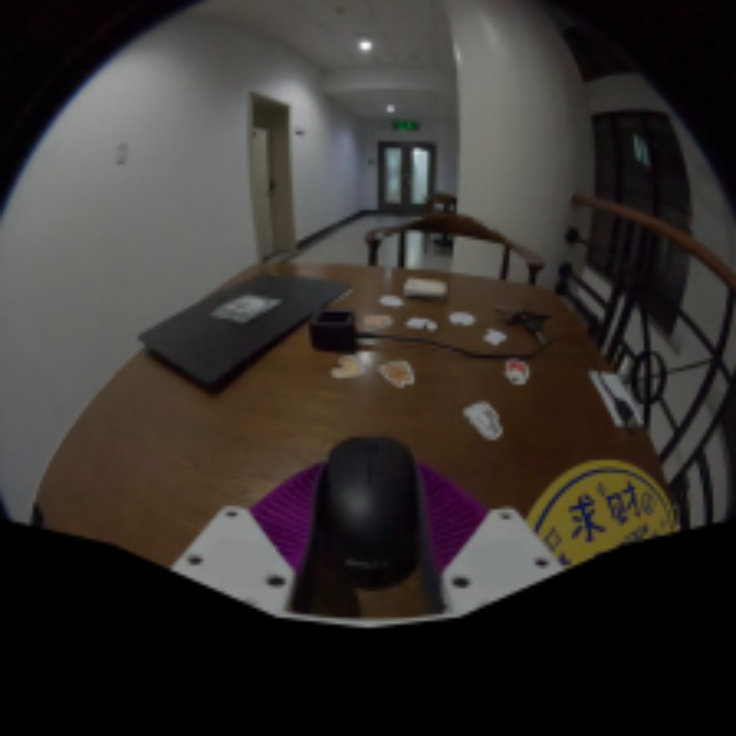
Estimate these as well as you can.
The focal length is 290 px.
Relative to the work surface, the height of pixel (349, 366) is 0 centimetres.
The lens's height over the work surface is 19 centimetres.
